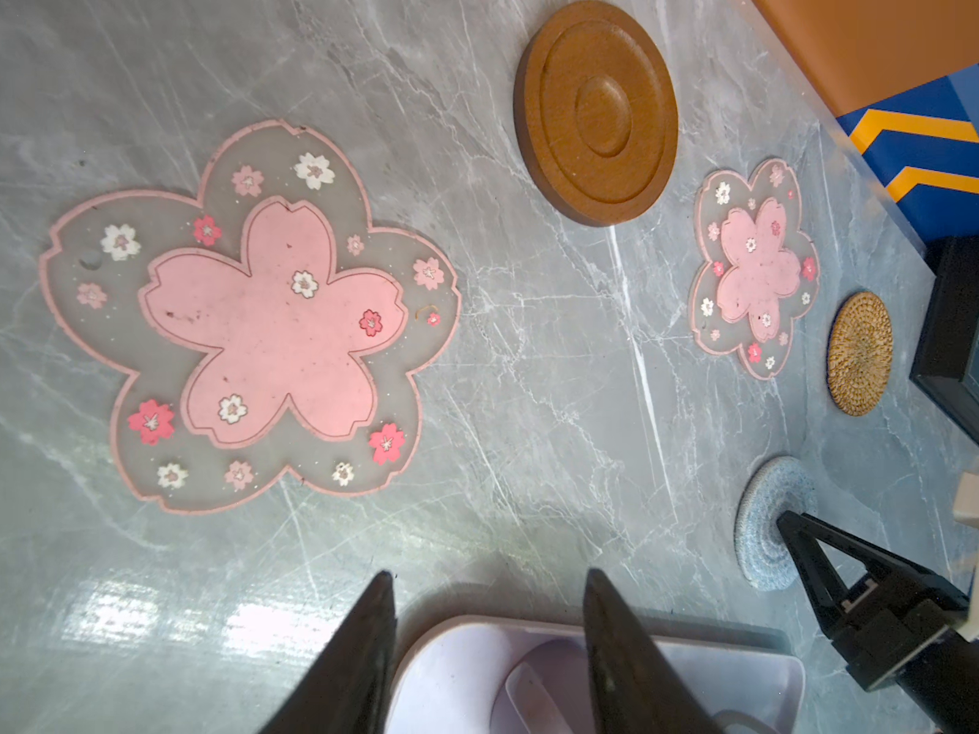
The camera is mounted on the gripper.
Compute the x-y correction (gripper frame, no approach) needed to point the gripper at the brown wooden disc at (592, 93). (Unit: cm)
right 6.1, up 10.9

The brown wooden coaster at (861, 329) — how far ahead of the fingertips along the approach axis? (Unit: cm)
28.1

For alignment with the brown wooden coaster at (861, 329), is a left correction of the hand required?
no

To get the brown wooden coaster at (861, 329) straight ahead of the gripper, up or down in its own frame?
down

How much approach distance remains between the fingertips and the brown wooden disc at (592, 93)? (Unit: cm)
20.8

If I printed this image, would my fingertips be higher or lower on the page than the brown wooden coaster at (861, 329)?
lower

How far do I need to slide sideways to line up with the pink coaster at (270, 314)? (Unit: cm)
left 9.2

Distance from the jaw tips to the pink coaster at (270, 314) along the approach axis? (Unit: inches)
4.1

